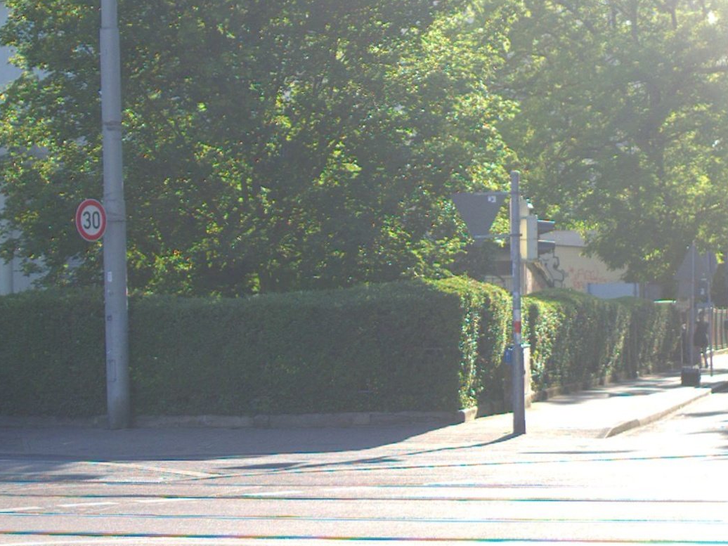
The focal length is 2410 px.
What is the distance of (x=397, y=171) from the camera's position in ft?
129

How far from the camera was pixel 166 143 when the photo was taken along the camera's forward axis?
1559 inches

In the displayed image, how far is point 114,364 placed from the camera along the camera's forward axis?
1381 inches

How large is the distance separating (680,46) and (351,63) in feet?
101

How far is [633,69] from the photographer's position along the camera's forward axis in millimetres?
70048

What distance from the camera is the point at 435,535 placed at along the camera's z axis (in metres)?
17.0

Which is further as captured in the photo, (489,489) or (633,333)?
(633,333)

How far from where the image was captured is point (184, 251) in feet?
129

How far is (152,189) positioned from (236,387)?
6219mm

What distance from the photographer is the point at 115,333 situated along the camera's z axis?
3511cm

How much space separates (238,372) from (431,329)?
2799mm

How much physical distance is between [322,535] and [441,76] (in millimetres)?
21631

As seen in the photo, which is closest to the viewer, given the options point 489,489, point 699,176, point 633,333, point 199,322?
point 489,489

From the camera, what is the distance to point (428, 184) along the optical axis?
3905 cm

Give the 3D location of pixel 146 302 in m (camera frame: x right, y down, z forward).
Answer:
(-3.14, 0.43, 34.79)

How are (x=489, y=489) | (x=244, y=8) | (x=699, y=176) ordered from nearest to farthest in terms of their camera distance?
(x=489, y=489) → (x=244, y=8) → (x=699, y=176)

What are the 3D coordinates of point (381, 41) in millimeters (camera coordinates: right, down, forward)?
(296, -3808, 39924)

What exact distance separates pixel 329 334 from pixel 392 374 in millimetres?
1132

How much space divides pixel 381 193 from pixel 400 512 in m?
20.7

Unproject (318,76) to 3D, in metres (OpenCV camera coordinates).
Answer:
(-0.72, -3.12, 38.51)

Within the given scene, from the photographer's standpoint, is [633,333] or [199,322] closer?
[199,322]

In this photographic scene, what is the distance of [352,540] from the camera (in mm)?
16792
